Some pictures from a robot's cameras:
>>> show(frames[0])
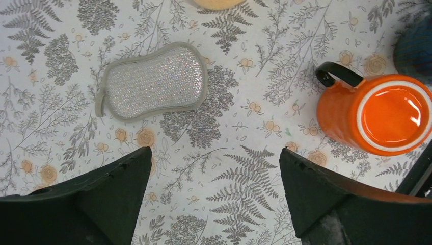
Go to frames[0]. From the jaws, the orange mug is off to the right as seen in the photo.
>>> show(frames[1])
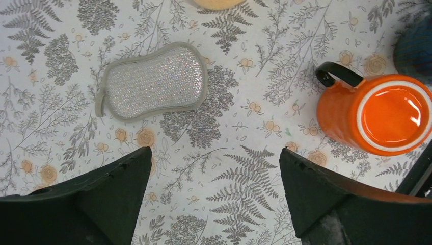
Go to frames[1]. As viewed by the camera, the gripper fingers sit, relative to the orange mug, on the left.
